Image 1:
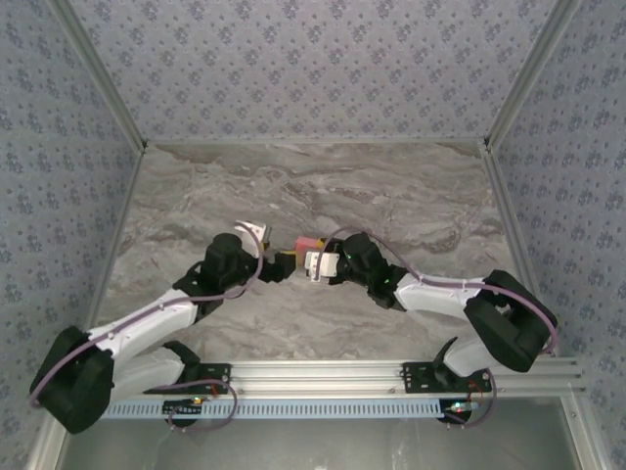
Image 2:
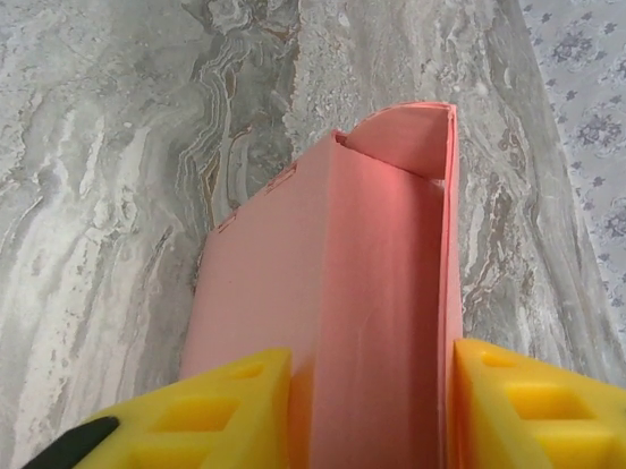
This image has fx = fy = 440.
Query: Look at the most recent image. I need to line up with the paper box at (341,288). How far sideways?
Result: 0.6 cm left
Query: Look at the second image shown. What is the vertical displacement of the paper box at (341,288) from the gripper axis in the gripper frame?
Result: 1.4 cm up
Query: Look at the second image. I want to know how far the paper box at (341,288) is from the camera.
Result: approximately 9.5 cm
